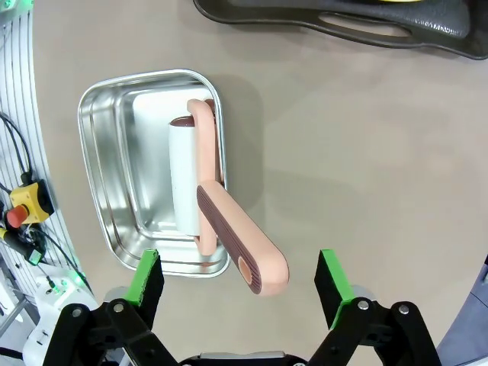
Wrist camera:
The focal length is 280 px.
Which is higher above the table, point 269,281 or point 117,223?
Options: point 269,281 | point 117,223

point 269,281

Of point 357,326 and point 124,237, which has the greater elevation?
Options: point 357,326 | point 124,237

point 357,326

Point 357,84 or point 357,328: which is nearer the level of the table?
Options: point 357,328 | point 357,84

point 357,84

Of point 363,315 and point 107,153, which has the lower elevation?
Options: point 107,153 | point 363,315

point 107,153

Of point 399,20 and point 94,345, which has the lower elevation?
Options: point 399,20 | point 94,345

point 399,20

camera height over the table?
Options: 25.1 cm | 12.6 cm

25.1 cm

